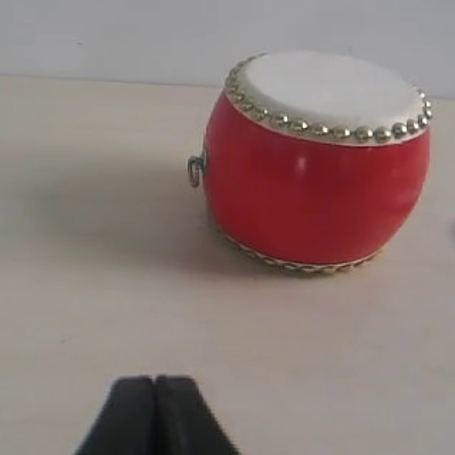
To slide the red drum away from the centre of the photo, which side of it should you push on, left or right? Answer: left
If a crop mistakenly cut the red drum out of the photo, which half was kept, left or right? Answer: left
